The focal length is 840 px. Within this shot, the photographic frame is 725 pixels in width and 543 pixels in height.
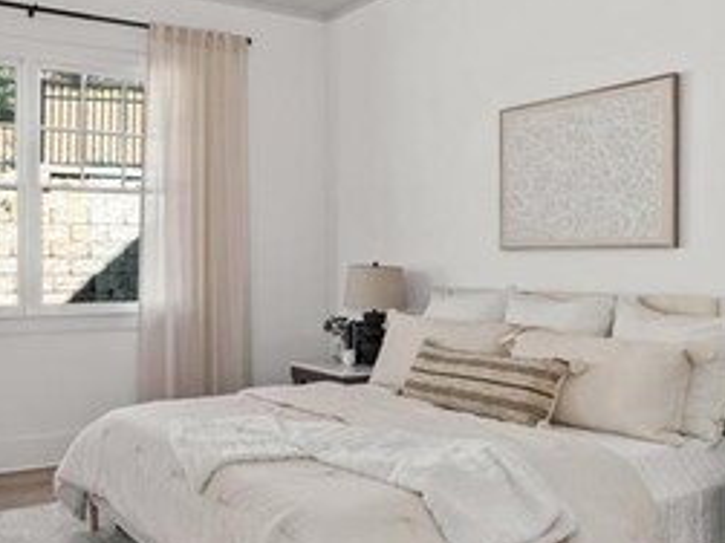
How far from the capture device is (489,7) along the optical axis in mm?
4644

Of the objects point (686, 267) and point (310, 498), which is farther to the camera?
point (686, 267)

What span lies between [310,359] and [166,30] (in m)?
2.38

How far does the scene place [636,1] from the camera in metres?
3.92

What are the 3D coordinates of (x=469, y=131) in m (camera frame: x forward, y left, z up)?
(4.79, -0.57, 0.79)

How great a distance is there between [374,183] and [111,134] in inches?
67.6

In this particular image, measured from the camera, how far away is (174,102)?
508 cm

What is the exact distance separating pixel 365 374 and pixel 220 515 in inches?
90.6

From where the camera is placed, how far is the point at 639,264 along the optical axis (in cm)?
395

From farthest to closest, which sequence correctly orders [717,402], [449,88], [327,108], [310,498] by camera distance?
[327,108], [449,88], [717,402], [310,498]

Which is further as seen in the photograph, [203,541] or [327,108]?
[327,108]

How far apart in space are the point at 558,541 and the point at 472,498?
317mm

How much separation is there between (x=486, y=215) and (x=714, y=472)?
6.32ft

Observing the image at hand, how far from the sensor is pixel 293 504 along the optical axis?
89.1 inches

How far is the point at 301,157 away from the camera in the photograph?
579cm

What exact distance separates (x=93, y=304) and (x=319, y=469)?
9.42 ft

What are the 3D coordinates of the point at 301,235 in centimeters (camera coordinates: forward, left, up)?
(580, 45, 25)

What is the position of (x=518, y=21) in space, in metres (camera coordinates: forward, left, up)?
(4.48, -0.78, 1.31)

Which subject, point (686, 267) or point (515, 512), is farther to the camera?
point (686, 267)

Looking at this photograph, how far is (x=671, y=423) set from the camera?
3.25 metres

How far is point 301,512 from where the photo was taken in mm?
2215

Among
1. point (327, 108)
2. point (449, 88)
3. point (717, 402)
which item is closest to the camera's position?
point (717, 402)

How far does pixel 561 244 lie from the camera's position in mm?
4250
